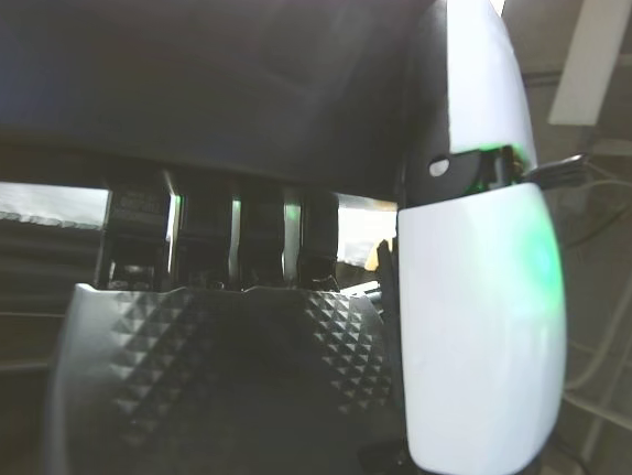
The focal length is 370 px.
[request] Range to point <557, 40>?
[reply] 185.3 centimeters
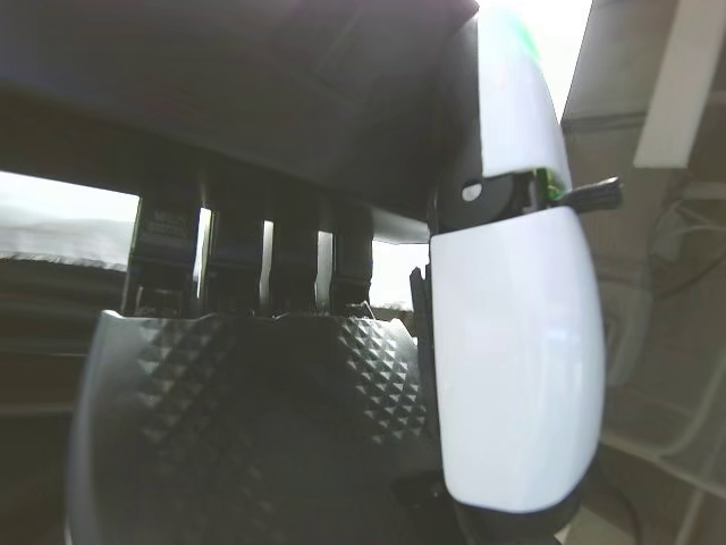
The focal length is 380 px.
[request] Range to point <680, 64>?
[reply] 164.4 centimeters
